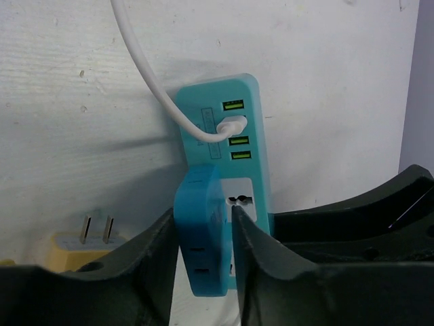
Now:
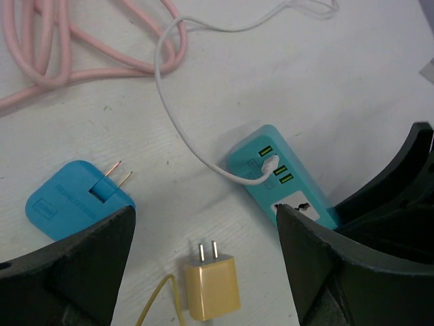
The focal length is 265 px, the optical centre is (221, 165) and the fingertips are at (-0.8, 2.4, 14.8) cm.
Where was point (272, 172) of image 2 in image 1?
[229, 137]
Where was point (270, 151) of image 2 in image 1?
[239, 109]
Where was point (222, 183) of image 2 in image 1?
[155, 123]
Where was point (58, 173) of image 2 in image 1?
out of view
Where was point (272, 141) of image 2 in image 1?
[250, 96]
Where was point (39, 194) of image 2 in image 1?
out of view
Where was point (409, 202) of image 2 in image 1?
[379, 255]
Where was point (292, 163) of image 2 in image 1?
[259, 139]
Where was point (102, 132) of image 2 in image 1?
out of view
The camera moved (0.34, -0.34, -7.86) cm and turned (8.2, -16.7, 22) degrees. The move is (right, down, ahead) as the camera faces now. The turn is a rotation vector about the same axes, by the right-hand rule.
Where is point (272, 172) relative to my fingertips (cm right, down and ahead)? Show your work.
Same point in image 1: (229, 137)
Lens distortion: small
Corrected for the turn = (229, 137) rotated by (-8.2, 16.7, -22) degrees = (303, 158)
Parallax in x = 303 − 272 = 31 px
Pixels from centre = 303 − 221 = 82 px
Depth = (focal length × move right − pixels from centre × move ahead) / parallax = (265 × 0.34 − 82 × (-7.86)) / 31 = (90.1 − (-644.52)) / 31 = 734.62 / 31 = 23.7 cm
Right of the camera = (x − centre x) × depth / focal length = (272 − 221) × 23.7 / 265 = 4.6 cm
Down from the camera = (y − centre y) × depth / focal length = (172 − 165) × 23.7 / 265 = 0.6 cm
Offset = (right, down, depth) − fingertips = (4.6, 0.6, 23.7) − (-0.8, 2.4, 14.8) = (5.4, -1.8, 8.9) cm
Between the fingers? no
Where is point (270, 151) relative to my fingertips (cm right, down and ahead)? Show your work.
Same point in image 1: (239, 109)
Lens distortion: small
Corrected for the turn = (239, 109) rotated by (-8.2, 16.7, -22) degrees = (301, 127)
Parallax in x = 301 − 270 = 31 px
Pixels from centre = 301 − 221 = 80 px
Depth = (focal length × move right − pixels from centre × move ahead) / parallax = (265 × 0.34 − 80 × (-7.86)) / 31 = (90.1 − (-628.8)) / 31 = 718.9 / 31 = 23.2 cm
Right of the camera = (x − centre x) × depth / focal length = (270 − 221) × 23.2 / 265 = 4.3 cm
Down from the camera = (y − centre y) × depth / focal length = (151 − 165) × 23.2 / 265 = -1.2 cm
Offset = (right, down, depth) − fingertips = (4.3, -1.2, 23.2) − (-0.8, 2.4, 14.8) = (5.1, -3.6, 8.4) cm
Between the fingers? no
